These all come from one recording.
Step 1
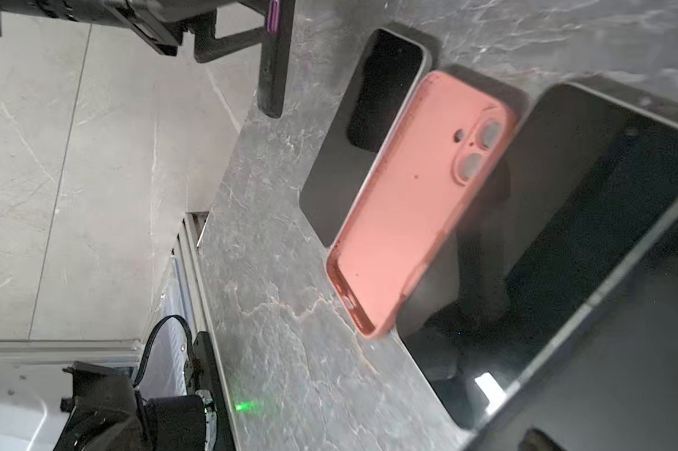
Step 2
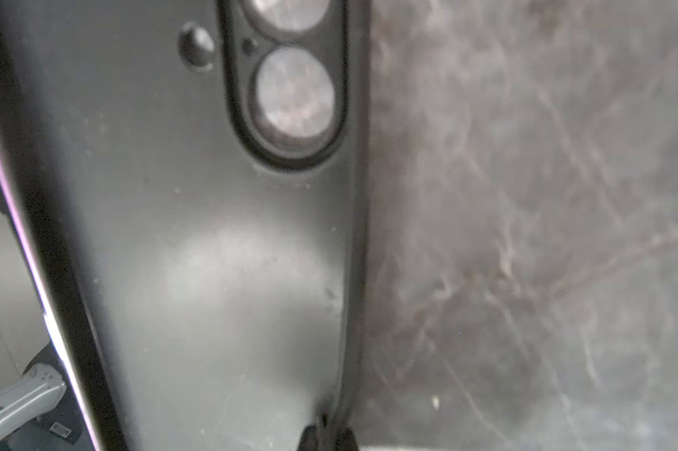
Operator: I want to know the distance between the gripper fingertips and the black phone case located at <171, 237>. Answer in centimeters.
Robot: approximately 5.9 centimeters
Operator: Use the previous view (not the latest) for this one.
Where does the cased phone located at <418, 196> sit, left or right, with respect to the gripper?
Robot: right
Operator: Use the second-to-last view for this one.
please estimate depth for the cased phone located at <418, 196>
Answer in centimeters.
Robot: approximately 23.3 centimeters
